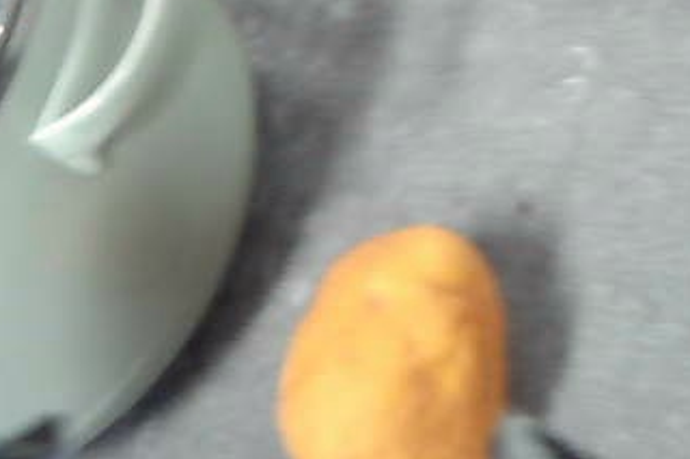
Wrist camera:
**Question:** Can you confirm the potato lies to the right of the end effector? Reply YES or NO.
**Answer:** YES

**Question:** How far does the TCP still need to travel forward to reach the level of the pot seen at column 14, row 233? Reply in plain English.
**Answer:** Along the gripper's pointing direction, the pot lies ahead of the fingertips by 15.0 centimetres.

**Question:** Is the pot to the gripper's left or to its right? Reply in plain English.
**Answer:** The pot is positioned to the gripper's left.

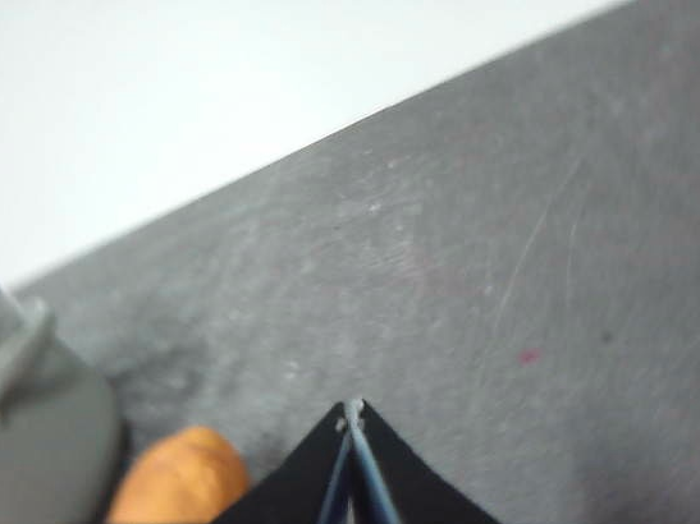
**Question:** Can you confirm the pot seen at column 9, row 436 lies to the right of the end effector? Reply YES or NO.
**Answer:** NO

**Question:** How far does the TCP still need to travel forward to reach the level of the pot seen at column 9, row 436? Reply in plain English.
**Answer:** Along the gripper's pointing direction, the pot seen at column 9, row 436 lies ahead of the fingertips by 14.1 centimetres.

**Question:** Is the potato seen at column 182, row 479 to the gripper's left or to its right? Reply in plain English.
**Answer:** The potato seen at column 182, row 479 is positioned to the gripper's left.

